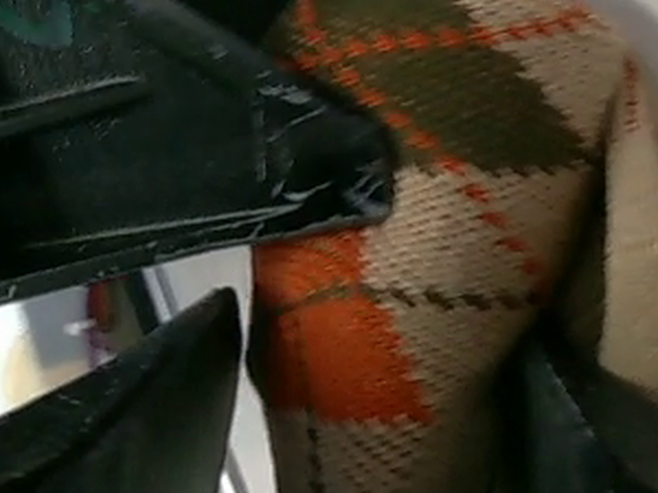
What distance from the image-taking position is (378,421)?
0.355 feet

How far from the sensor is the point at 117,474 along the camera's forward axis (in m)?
0.091

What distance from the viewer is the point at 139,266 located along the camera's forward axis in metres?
0.122

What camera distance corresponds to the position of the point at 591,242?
4.27 inches

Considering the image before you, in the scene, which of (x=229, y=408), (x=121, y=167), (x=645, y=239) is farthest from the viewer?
(x=229, y=408)

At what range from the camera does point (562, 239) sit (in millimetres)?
105

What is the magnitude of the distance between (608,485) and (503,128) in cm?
4.4

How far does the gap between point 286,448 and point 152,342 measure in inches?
0.91

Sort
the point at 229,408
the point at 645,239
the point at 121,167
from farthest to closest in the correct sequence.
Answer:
1. the point at 229,408
2. the point at 121,167
3. the point at 645,239

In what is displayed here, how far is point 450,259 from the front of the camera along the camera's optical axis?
102mm

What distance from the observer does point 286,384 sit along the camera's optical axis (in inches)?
4.56

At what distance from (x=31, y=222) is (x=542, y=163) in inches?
3.03

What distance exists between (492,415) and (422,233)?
28 millimetres

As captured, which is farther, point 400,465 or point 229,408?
point 229,408

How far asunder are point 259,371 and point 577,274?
4.6 centimetres

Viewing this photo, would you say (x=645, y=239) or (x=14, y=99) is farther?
(x=14, y=99)

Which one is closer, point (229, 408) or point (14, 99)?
point (14, 99)

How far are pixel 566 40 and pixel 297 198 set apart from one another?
38mm

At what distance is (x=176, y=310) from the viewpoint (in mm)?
370

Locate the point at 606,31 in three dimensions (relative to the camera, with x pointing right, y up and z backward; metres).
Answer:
(0.034, 0.026, -0.103)

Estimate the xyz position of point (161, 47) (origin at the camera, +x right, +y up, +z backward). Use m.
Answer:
(-0.021, 0.025, -0.109)

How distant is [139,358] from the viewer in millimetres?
113

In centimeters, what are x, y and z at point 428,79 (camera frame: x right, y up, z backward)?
(1.2, 2.0, -10.1)
